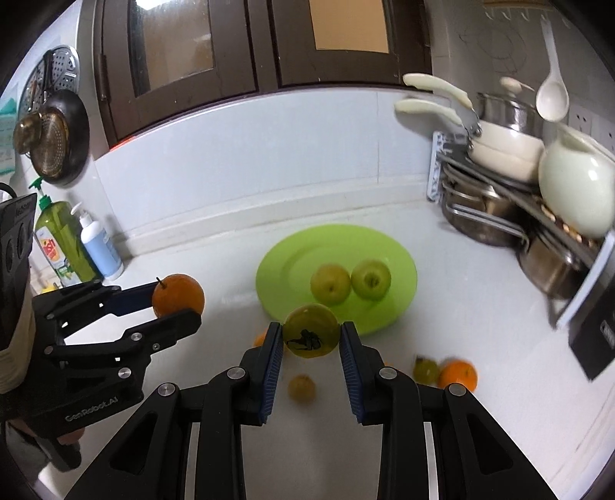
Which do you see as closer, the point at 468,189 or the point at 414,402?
the point at 414,402

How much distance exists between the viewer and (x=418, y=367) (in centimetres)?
19.8

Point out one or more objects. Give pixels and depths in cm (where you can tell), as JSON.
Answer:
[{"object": "green fruit", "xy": [311, 335], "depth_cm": 11.0}, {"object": "white pot", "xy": [573, 192]}, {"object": "green plate", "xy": [292, 265], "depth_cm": 35.3}]

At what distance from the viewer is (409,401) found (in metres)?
0.061

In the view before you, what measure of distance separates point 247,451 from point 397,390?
7.38 inches

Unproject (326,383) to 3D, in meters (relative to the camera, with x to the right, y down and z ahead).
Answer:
(0.016, 0.120, 0.219)

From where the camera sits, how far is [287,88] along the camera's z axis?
37.2 centimetres

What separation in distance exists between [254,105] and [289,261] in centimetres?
27.8

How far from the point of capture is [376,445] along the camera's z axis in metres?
0.161

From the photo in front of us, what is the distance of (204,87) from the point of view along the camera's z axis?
0.336m

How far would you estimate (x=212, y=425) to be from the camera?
0.052 meters

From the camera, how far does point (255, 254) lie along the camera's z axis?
0.398 m

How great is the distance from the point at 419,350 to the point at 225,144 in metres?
0.438

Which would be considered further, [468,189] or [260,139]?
[260,139]

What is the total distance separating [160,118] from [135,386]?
1.670ft

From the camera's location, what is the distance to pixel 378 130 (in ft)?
1.302

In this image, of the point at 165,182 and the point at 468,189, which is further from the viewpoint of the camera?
the point at 165,182

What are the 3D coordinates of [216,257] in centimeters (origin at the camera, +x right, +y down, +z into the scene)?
(-17.0, -1.2, 40.2)
